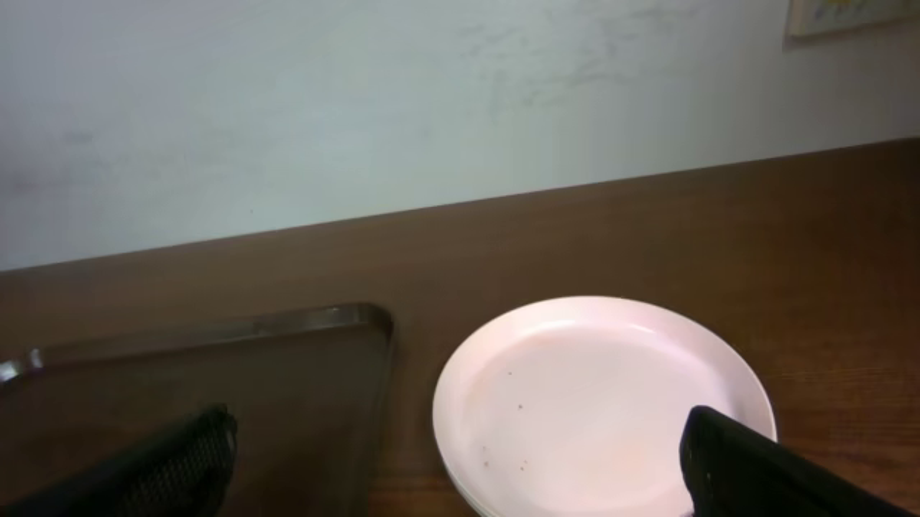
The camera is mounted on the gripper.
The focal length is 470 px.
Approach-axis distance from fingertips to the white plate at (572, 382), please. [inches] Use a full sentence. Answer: The along-axis distance from the fingertips to the white plate at (572, 382) works out to 7.1 in.
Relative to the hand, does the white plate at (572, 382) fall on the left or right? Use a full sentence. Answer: Relative to my fingers, the white plate at (572, 382) is on my right.
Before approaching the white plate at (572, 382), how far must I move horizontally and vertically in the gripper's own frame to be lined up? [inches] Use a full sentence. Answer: To line the gripper up with the white plate at (572, 382) in its own frame, it should move 3.1 in to the right and 5.4 in down.
